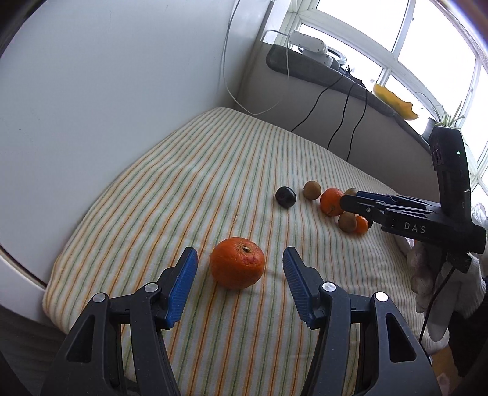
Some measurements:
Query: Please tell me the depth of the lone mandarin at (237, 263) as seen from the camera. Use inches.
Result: ~4.6 inches
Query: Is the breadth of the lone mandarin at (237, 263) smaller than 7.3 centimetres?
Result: yes
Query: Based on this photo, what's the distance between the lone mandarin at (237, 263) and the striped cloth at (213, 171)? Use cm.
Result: ~13.6 centimetres
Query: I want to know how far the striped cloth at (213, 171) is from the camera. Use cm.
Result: ~22.4 centimetres
